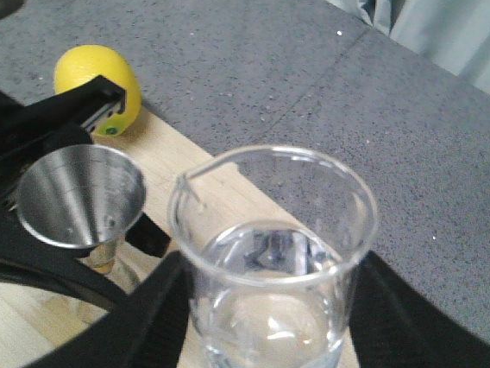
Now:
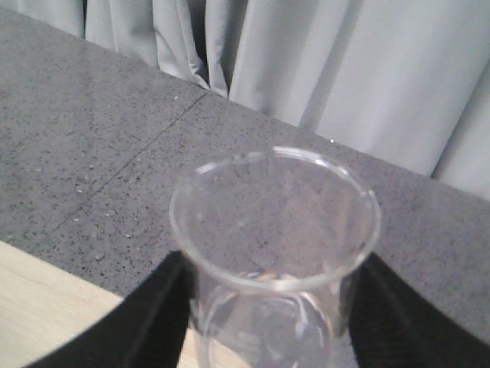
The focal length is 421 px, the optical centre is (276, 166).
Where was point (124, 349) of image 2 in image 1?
on the gripper
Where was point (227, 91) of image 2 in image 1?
[389, 28]
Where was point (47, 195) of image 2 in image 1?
[238, 119]
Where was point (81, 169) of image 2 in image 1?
[263, 99]
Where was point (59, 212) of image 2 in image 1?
[249, 137]
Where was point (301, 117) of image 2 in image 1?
[464, 66]
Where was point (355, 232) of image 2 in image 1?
moved
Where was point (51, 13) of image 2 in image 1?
out of view
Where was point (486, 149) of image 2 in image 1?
out of view
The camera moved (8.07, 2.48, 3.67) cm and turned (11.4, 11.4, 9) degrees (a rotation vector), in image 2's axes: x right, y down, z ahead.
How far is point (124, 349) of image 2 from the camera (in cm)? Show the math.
In image 1: it moves with the camera, so can't triangulate
Depth ≈ 7.0 cm
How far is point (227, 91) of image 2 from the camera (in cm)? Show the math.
In image 1: (389, 28)
Lens distortion: small
With the camera's turn undone = (389, 28) rotated by (-11.4, -11.4, -9) degrees = (285, 110)
Parallax in x = 285 - 227 = 58 px
Pixels from centre = 285 - 276 = 9 px
Depth = (focal length · move right - pixels from centre · move ahead) / parallax = (421 · 8.07 - 9 · 3.67) / 58 = (3397.47 - 33.03) / 58 = 3364.44 / 58 = 58.0 cm
